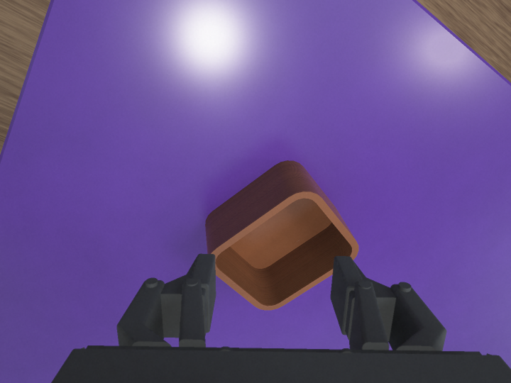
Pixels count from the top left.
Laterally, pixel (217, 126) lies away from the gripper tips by 3 centimeters left.
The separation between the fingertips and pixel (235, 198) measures 11 centimeters.
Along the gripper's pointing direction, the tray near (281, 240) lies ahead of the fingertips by 13 centimeters.
